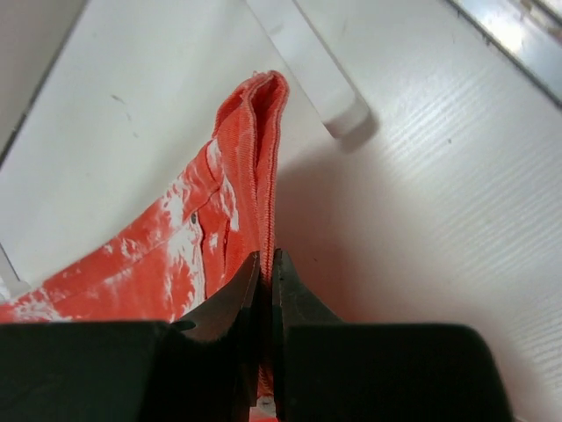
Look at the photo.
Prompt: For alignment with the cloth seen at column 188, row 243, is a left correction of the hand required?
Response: yes

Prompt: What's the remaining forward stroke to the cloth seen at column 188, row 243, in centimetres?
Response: Looks like 8.8 cm.

